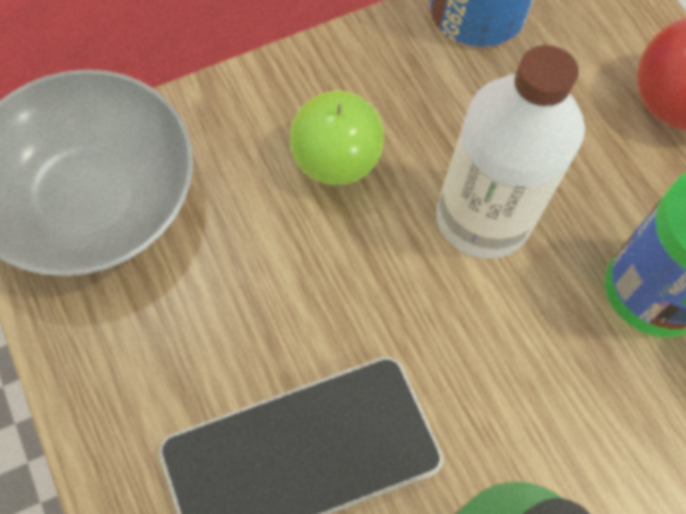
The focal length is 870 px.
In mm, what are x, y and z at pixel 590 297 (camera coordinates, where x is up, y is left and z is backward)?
(-26, -161, -594)

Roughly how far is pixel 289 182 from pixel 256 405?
16.6 cm

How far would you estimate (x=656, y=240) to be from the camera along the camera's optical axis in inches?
20.38

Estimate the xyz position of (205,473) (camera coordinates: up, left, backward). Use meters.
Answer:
(-0.131, 0.083, -0.521)

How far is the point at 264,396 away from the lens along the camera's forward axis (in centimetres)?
55.2

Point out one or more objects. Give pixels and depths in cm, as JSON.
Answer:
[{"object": "bowl", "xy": [74, 172], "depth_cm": 60.7}]

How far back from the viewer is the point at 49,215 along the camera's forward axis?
1.940 ft

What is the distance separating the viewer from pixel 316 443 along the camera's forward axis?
1.749 ft

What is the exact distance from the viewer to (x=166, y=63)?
97.2 cm

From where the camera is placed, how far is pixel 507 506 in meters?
0.380

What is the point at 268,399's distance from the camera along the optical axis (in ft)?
1.783

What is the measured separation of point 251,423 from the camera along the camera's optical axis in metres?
0.536

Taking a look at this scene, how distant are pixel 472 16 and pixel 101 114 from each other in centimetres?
27.7
